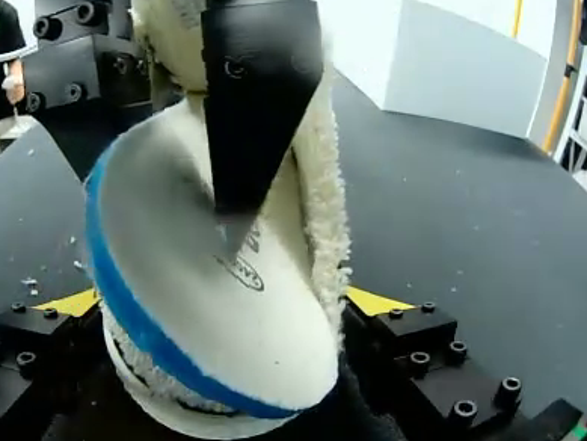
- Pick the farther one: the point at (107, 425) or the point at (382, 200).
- the point at (382, 200)
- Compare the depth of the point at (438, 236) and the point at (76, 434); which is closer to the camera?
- the point at (76, 434)
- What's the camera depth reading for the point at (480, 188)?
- 0.247m
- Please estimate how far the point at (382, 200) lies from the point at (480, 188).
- 0.115m
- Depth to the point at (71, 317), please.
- 0.065m
